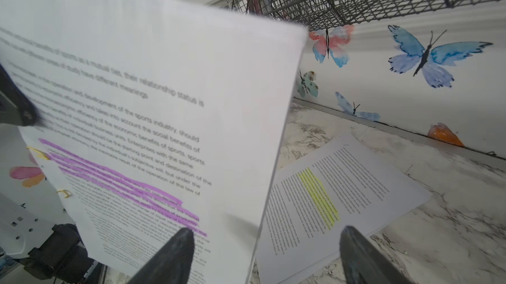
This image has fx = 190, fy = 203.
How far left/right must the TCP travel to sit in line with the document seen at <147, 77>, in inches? 2.0 inches to the left or so.
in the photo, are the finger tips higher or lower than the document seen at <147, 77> The finger tips are lower in the photo.
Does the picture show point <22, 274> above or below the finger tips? Point <22, 274> appears below the finger tips in the picture.
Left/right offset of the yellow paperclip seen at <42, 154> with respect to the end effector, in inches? 6.6 inches to the left.
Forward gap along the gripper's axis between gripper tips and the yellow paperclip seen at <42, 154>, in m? About 0.056 meters along the axis.
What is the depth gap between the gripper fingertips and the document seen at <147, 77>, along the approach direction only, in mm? Roughly 20 millimeters ahead of the tips.
